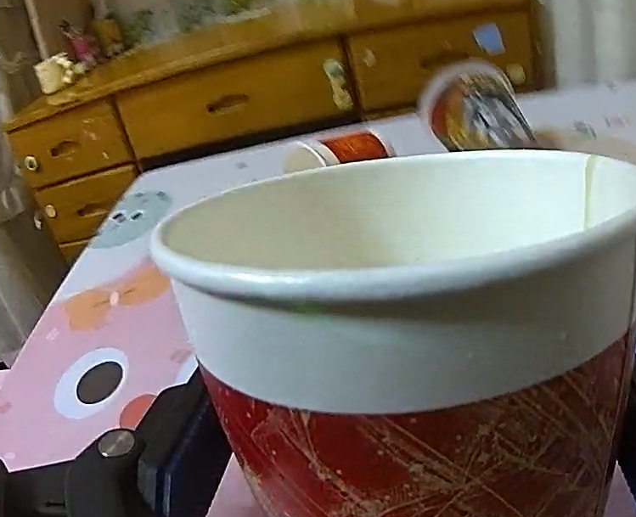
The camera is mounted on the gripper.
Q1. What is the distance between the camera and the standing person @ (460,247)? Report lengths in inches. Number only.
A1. not in this picture

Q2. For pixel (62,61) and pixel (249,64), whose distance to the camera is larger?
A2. pixel (62,61)

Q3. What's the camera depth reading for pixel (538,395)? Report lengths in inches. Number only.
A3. 2.4

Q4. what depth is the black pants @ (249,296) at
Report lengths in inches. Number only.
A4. no black pants in this image

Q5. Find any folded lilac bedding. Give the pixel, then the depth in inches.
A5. not in frame

